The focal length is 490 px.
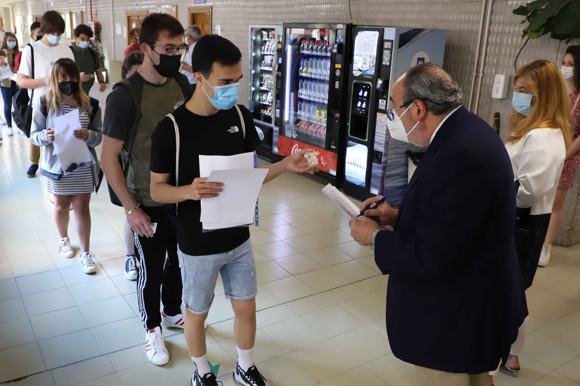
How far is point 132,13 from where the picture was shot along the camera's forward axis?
12353mm

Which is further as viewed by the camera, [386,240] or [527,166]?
[527,166]

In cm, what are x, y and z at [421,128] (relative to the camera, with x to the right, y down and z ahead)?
(44, -22, 167)

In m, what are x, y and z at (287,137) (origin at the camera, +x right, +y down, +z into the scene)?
(-0.04, -0.79, 6.95)

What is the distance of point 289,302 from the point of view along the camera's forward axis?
3514 mm

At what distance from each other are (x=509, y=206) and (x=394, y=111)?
1.68 feet

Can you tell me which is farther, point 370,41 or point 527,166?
point 370,41

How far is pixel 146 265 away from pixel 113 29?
12762mm

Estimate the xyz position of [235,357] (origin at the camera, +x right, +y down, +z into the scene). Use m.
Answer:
(-0.32, 0.97, 2.86)

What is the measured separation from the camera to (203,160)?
2.03 meters

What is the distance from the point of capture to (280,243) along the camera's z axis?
15.1 ft

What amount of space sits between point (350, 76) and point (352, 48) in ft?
1.05

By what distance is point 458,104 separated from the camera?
1658 mm

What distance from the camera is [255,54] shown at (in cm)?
758

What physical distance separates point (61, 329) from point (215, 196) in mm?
1758

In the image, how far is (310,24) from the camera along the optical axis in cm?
608

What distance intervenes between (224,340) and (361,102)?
3.49 metres

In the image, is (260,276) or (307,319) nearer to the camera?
(307,319)

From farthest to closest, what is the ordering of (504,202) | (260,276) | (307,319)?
(260,276) → (307,319) → (504,202)

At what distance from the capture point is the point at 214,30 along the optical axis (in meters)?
9.46

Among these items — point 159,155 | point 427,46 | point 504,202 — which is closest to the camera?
point 504,202

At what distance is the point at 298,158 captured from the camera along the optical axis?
2123 mm

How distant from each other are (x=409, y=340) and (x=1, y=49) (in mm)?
10422
